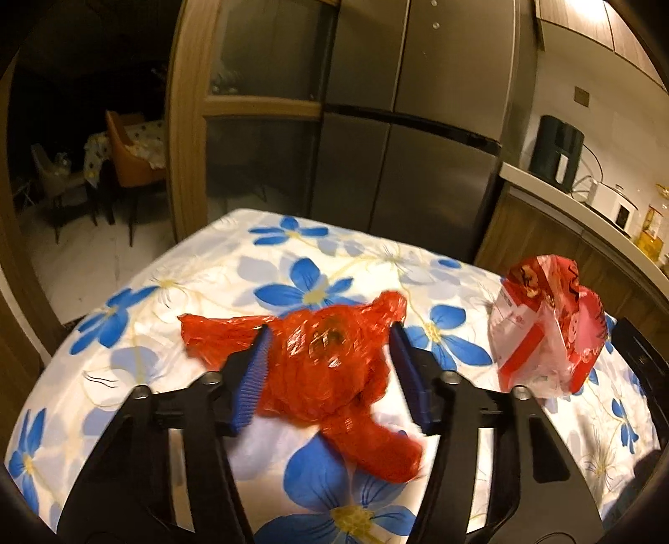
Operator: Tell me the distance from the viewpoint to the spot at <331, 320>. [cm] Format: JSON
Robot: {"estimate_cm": 11.8}
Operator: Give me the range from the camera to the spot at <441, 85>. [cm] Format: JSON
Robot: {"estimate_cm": 56.1}
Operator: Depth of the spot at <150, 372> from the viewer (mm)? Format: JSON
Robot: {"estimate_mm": 124}
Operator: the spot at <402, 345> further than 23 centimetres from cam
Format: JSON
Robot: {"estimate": false}
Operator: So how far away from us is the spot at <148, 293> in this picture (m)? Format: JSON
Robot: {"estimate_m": 0.186}
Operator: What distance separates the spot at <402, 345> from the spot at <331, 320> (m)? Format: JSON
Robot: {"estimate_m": 0.036}
